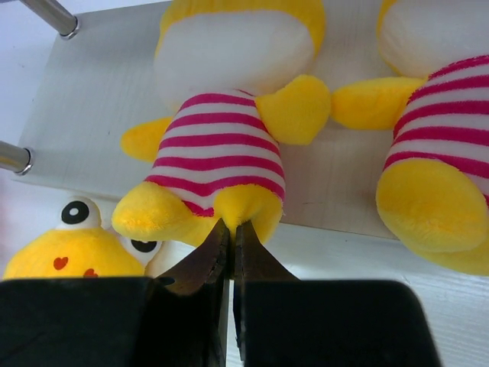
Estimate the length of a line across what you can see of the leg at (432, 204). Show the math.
Actual span ≈ 3.4 cm
Edges: (432, 160), (432, 252)
Apparent span = 252 - 160 = 92 px
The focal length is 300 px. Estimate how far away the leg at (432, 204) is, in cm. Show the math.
Distance = focal length × actual span / apparent span = 300 × 3.4 / 92 = 11.1 cm
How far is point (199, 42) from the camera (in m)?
0.171
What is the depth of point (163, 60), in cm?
18.1
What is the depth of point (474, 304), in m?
0.207
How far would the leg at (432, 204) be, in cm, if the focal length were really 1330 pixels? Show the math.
Distance = focal length × actual span / apparent span = 1330 × 3.4 / 92 = 49.2 cm
